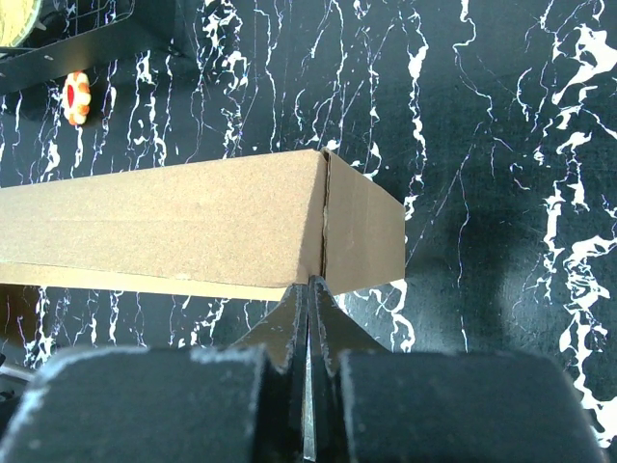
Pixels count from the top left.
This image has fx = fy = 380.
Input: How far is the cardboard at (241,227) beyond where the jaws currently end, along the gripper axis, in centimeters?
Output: Estimated 1.7cm.
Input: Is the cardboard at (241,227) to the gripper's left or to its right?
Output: Pretty sure it's left.
